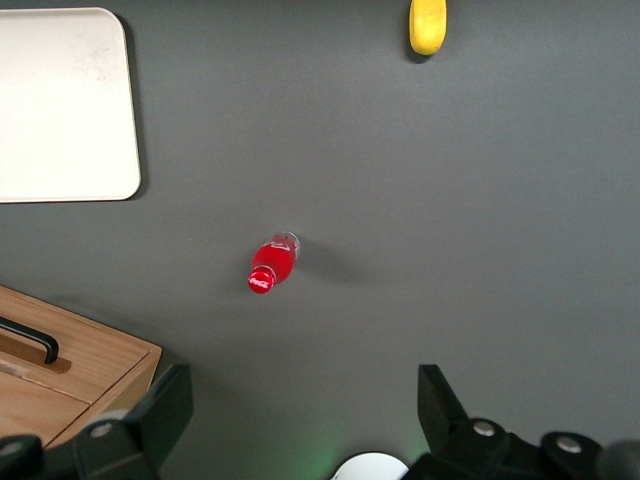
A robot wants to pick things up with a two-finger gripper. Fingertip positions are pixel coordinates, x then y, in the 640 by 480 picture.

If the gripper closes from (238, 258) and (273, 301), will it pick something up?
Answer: Yes

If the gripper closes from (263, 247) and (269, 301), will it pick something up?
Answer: Yes

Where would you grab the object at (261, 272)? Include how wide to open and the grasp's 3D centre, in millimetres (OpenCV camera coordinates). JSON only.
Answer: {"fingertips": [[234, 276], [295, 268]], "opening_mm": 77, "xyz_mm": [-74, 40, 476]}

